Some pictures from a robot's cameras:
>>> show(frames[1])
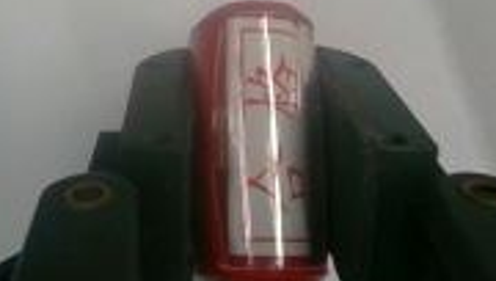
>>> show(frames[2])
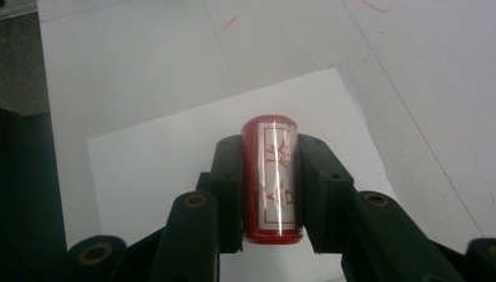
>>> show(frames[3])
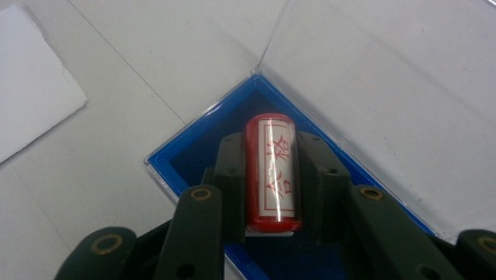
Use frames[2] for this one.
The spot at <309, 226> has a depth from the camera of 8 centimeters.
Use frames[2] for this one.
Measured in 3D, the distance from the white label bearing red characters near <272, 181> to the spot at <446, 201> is 11 centimeters.
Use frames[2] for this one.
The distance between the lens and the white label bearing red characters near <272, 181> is 9 centimeters.
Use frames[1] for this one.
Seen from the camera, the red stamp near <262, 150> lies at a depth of 9 centimeters.
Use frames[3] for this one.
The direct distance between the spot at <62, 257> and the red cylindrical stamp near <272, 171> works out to 13 centimeters.
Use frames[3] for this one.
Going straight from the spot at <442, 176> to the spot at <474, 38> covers 12 centimeters.
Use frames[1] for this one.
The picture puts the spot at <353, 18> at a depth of 15 centimeters.
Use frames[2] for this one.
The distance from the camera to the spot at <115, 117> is 15 centimeters.
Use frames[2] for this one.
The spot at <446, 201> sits 14 centimeters from the camera.
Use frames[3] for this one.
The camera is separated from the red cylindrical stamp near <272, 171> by 9 centimeters.
